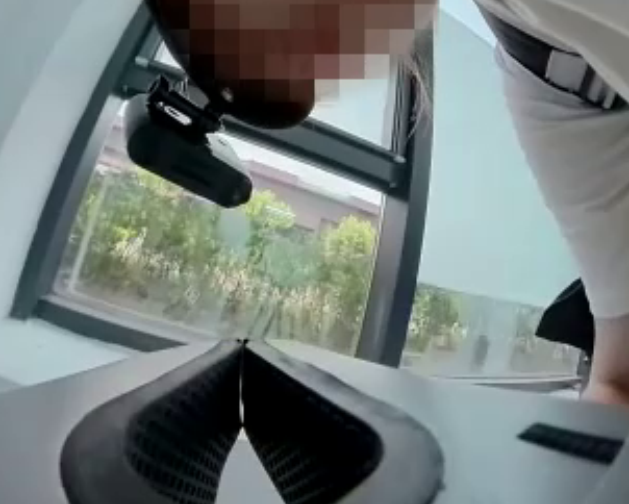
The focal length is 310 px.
Prompt: In terms of distance from the camera, does the point at (142, 257) exceed the point at (488, 105)?
Response: No.

Prompt: What's the camera's distance to the point at (157, 292)? Roughly is fine.
Response: The point at (157, 292) sits about 77 centimetres away.

Prompt: closer one? the point at (198, 280) / the point at (73, 334)
Response: The point at (73, 334) is closer to the camera.

Prompt: Tell me how far into the scene the point at (19, 225) sits, measured from the camera. Roughly is fine.
Response: 43 centimetres.

Prompt: Please verify whether the lens is less than 65 centimetres from the point at (477, 76).
Response: No.

Prompt: Work out how far the point at (19, 225) is from the point at (477, 76). Roughly is fine.
Response: Estimated: 178 centimetres.

